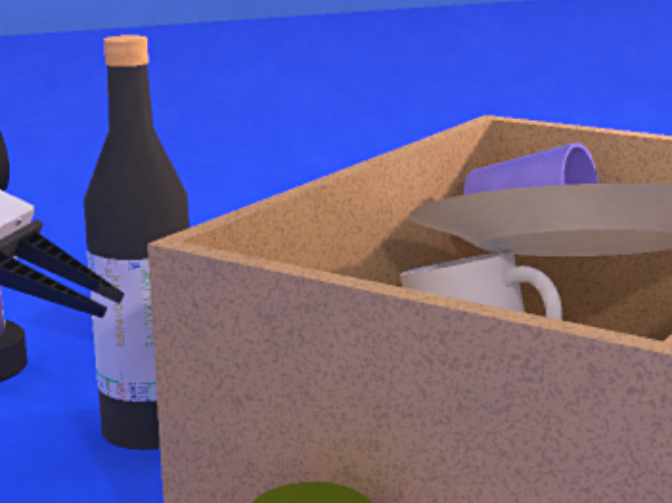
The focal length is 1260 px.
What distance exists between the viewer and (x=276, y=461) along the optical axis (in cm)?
67.9

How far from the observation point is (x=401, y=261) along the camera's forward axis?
90.5 cm

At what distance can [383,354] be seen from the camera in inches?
24.38

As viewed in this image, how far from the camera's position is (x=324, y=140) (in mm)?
1915

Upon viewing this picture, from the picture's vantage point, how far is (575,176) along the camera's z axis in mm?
921

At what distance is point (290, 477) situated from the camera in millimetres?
677

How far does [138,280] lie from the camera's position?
0.89 m

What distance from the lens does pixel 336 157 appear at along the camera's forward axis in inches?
71.20

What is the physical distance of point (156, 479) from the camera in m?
0.89
